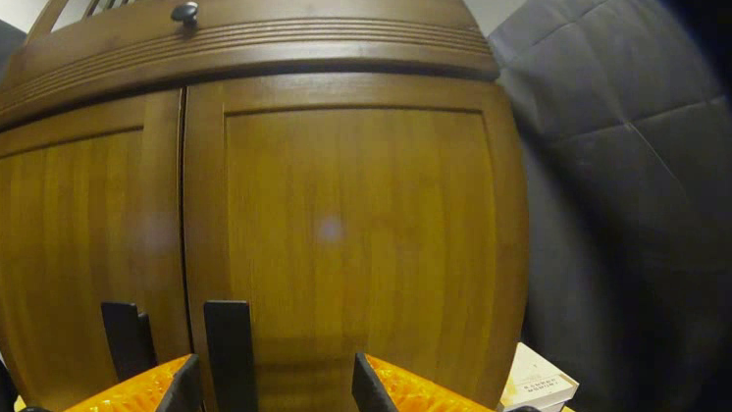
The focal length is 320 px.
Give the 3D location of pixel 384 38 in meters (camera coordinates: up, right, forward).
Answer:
(0.160, 0.026, 0.235)

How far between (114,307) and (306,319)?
0.15 meters

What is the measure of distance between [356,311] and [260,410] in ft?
0.42

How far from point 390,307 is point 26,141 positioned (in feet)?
1.32

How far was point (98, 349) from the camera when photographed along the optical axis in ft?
0.57

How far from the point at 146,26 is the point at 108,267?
0.27 metres

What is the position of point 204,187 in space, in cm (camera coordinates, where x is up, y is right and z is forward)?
(1.7, -11.7, 20.8)

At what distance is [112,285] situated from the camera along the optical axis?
187mm

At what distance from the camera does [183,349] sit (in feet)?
0.63

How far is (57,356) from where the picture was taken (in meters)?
0.16

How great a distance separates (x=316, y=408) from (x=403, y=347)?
92 mm

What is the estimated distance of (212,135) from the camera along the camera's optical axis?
212 millimetres

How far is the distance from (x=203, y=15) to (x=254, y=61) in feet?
0.30

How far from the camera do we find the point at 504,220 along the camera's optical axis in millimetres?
238

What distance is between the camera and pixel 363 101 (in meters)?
0.23

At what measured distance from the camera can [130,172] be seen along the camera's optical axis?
19.9 centimetres

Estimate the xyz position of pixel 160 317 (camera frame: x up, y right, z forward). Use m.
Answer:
(-0.099, -0.155, 0.191)

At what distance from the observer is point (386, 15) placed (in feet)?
0.78

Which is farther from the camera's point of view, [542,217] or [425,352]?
[542,217]

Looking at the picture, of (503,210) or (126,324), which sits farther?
(503,210)

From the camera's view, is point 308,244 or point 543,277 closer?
point 308,244
